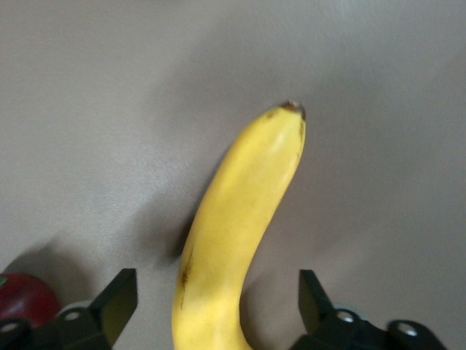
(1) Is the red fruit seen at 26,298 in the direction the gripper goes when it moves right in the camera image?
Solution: no
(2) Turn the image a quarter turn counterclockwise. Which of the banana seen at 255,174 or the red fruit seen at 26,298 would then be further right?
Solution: the red fruit
